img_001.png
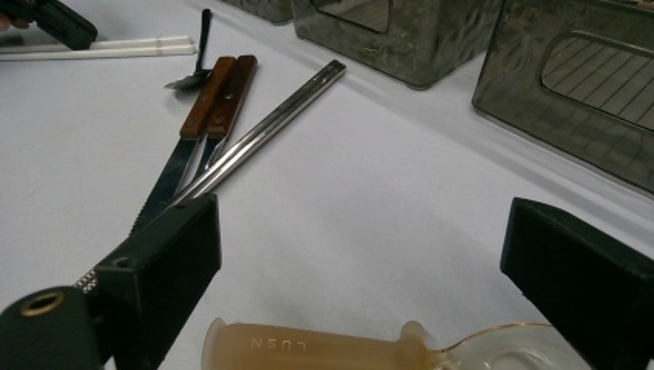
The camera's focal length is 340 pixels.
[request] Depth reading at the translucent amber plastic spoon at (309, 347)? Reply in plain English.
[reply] Judging by eye, the translucent amber plastic spoon at (309, 347) is 12 cm from the camera.
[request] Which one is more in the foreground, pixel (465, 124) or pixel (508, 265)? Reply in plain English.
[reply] Between pixel (465, 124) and pixel (508, 265), the one that comes first in depth is pixel (508, 265).
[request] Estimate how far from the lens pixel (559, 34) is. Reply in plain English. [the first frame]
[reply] Pixel (559, 34) lies at roughly 16 cm from the camera.
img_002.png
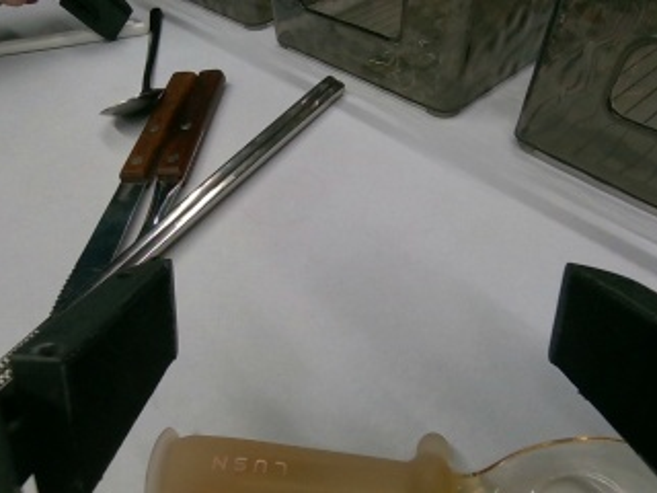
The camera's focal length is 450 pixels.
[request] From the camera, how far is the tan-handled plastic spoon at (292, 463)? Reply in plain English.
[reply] The tan-handled plastic spoon at (292, 463) appears at a camera distance of 11 cm.
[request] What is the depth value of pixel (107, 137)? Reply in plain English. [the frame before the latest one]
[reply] The picture puts pixel (107, 137) at a depth of 23 cm.
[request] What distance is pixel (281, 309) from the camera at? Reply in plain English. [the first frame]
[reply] Measured from the camera, pixel (281, 309) is 14 cm away.
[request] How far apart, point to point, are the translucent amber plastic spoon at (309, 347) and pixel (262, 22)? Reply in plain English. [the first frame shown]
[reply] The translucent amber plastic spoon at (309, 347) and pixel (262, 22) are 33 cm apart.
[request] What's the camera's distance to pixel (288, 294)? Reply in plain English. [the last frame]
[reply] The camera is separated from pixel (288, 294) by 17 cm.
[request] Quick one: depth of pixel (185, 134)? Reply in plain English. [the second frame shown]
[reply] Pixel (185, 134) lies at roughly 23 cm from the camera.
